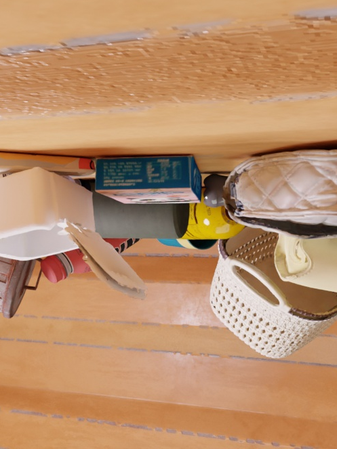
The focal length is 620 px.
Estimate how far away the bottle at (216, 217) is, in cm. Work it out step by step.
Endpoints: (187, 226), (244, 226)
Physical span ≈ 7.6 cm
Apparent span = 244 − 187 = 57 px
Distance from the camera = focal length × physical span / apparent span = 620 × 7.6 / 57 = 82.7 cm
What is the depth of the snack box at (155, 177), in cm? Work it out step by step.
Endpoints: (95, 181), (201, 179)
Physical span ≈ 10.5 cm
Apparent span = √((201 − 95)² + (181 − 179)²) = 106 px
Distance from the camera = focal length × physical span / apparent span = 620 × 10.5 / 106 = 61.4 cm
